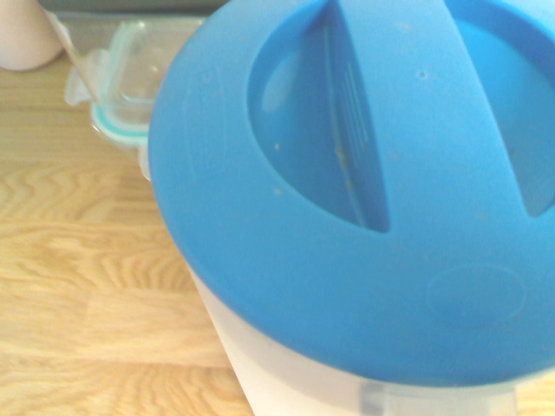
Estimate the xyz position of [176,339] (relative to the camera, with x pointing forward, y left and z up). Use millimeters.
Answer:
(359, 70, -92)

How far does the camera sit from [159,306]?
14.57 inches

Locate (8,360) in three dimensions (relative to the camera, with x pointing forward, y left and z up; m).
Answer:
(0.354, 0.180, -0.105)

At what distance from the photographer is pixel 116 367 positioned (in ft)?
1.153

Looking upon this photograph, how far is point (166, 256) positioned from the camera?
388 millimetres

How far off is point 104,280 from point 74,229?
5.0cm

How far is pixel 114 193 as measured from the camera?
0.414 m

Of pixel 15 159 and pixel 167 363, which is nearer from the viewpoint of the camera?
pixel 167 363

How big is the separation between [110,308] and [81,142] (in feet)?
0.486

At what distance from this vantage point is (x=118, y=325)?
364 millimetres

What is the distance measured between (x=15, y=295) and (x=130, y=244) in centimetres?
8.5

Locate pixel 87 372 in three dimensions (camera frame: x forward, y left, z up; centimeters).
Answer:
(35.0, 12.6, -11.1)

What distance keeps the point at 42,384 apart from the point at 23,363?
20mm

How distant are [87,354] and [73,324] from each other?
0.079 feet

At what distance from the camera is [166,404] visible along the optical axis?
1.115 ft

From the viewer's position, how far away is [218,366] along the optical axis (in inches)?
13.80

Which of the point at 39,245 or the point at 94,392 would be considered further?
the point at 39,245

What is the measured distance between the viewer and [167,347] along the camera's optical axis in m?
0.356

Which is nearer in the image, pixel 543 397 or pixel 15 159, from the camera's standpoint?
pixel 543 397

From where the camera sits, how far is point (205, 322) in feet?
1.197
